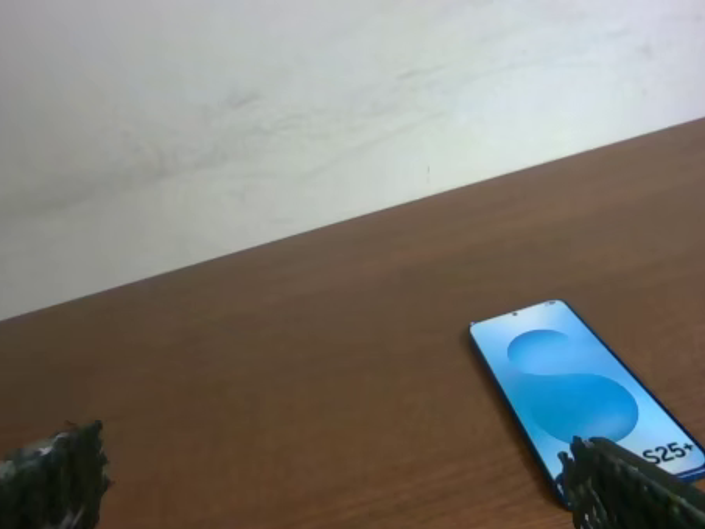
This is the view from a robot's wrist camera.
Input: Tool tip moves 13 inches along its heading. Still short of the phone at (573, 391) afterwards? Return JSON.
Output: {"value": false}
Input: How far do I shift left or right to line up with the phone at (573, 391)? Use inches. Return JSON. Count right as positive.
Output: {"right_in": 5.3}
